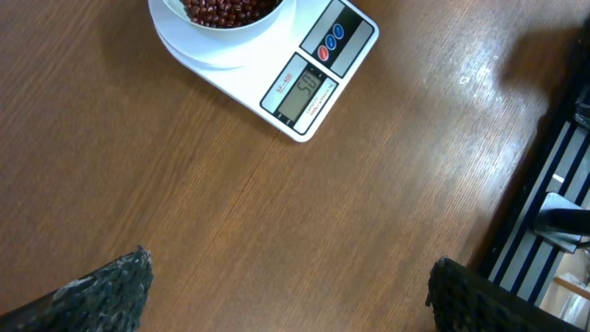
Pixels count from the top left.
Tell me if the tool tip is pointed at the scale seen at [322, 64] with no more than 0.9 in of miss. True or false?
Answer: false
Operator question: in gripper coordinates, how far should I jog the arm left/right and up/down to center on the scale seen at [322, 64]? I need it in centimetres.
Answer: 2.8 to the right, then 3.1 up
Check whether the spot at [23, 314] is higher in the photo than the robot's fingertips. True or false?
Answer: false
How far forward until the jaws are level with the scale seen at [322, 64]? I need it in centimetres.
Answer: 25.4
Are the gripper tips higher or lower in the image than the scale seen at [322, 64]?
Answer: lower
